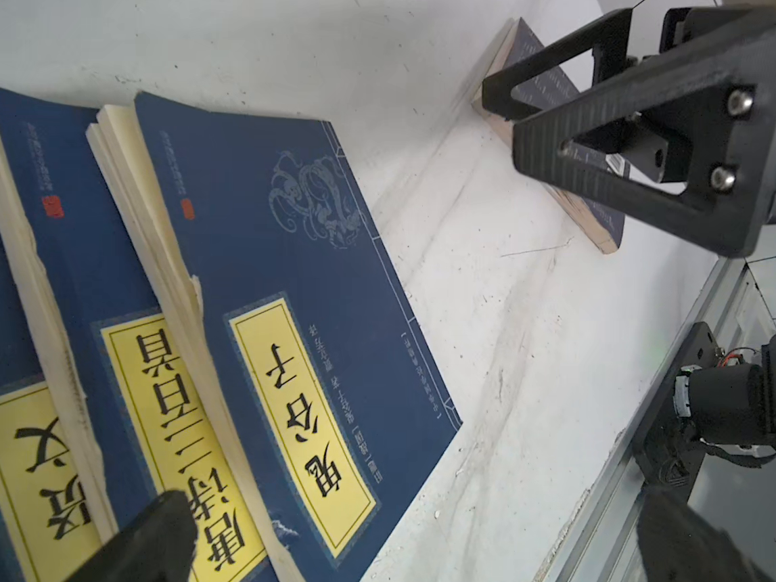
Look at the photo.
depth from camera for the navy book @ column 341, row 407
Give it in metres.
0.200 metres from the camera.
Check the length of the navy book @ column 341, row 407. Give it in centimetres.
Estimated 18.3 centimetres.
